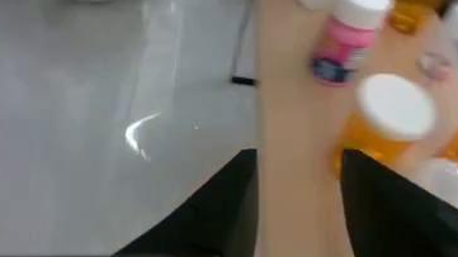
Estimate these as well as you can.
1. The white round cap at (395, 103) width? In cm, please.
4.5
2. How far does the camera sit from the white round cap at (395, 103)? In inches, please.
8.8
